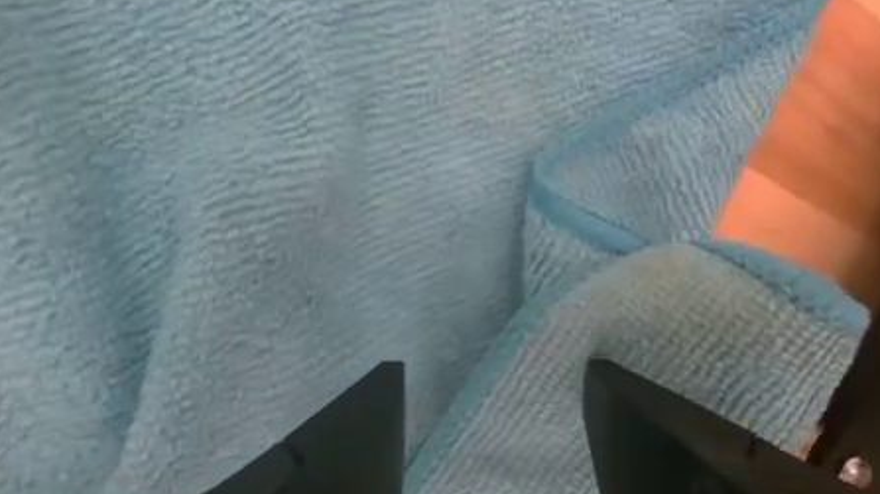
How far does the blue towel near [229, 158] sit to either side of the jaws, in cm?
It's 4.7 cm to the left.
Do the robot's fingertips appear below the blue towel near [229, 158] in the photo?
Yes.
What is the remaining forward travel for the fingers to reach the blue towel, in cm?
1.8 cm along the approach axis.
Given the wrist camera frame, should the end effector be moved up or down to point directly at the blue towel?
Up, in the camera frame.
